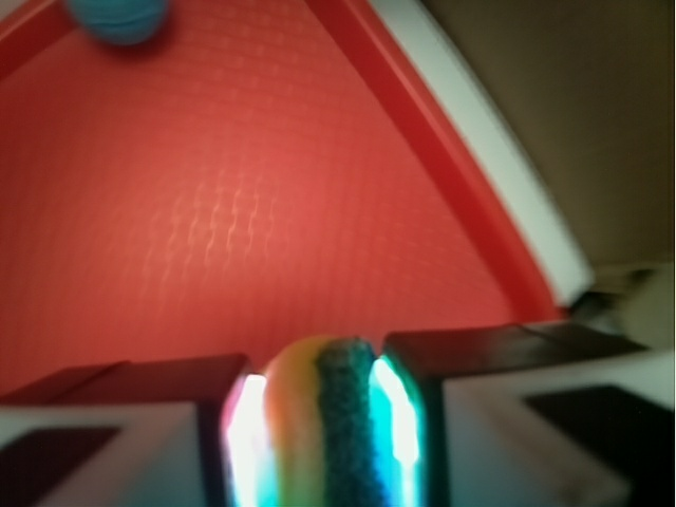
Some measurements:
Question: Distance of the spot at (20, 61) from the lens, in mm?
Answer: 132 millimeters

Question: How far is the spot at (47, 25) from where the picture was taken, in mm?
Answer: 130 millimeters

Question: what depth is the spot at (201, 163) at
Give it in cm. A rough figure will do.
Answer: 15 centimeters

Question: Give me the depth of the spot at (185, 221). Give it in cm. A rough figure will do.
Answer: 15 centimeters

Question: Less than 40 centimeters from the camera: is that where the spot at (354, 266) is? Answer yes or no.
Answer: yes

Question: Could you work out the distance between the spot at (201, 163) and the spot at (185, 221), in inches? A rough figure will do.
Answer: 1 inch

